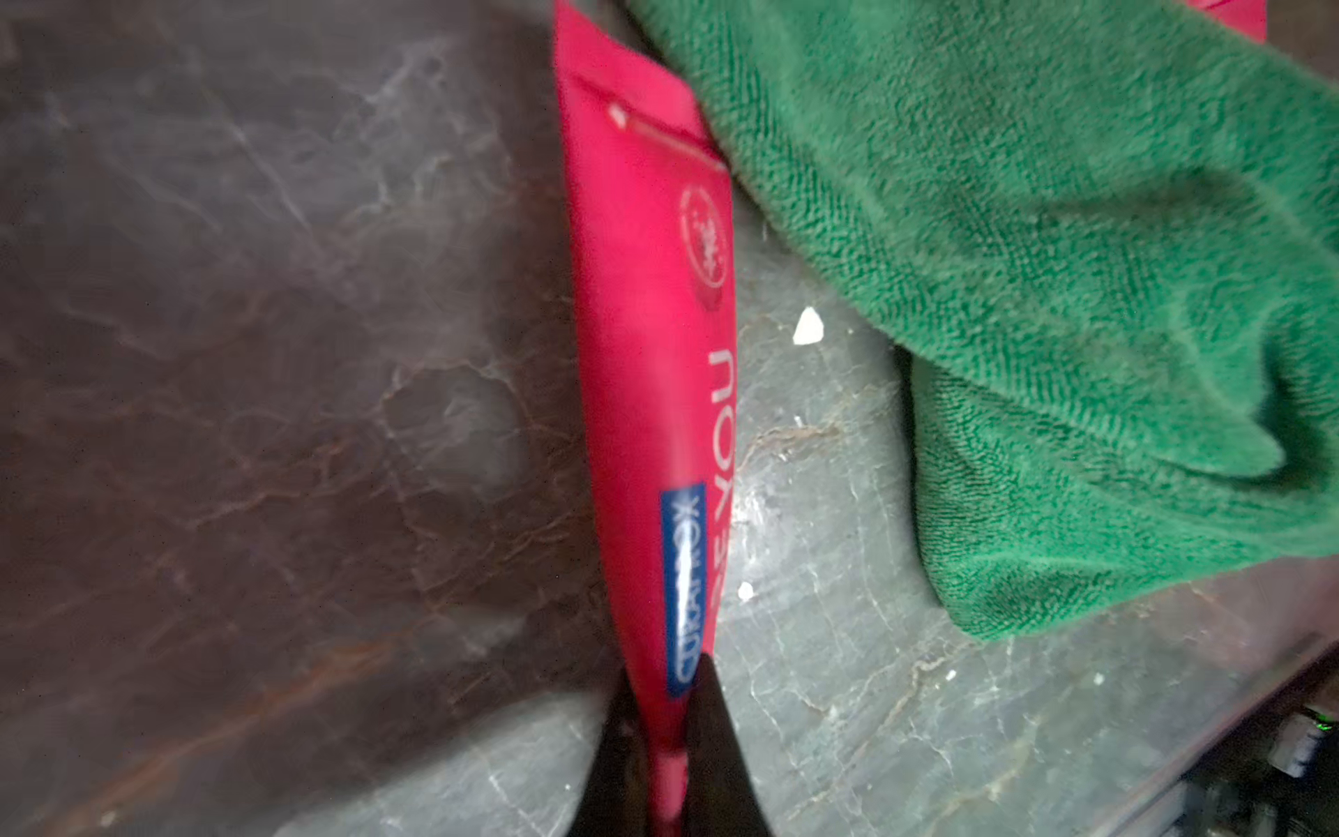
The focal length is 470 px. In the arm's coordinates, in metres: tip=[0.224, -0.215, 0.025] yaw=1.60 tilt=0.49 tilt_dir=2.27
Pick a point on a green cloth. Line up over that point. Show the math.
Green cloth: at (1053, 178)
Where the gripper would land: (639, 632)
Gap right in the picture ≈ 0.077 m
Gap up in the picture ≈ 0.093 m
Picture right, in the arm's axes = (cos(yaw), sin(yaw)) = (cos(1.60), sin(1.60)) = (-0.029, 1.000)
Picture up, in the arm's axes = (-sin(yaw), cos(yaw)) = (-1.000, -0.029)
Move = gap right × picture right + gap up × picture up = 0.077 × (-0.029, 1.000) + 0.093 × (-1.000, -0.029) = (-0.095, 0.074) m
Goal = tip + move = (0.224, -0.215) + (-0.095, 0.074) = (0.129, -0.141) m
Length of the move = √((-0.095)² + 0.074²) = 0.120 m
Lined up already (within 0.02 m)? 0.120 ≥ 0.02, so no
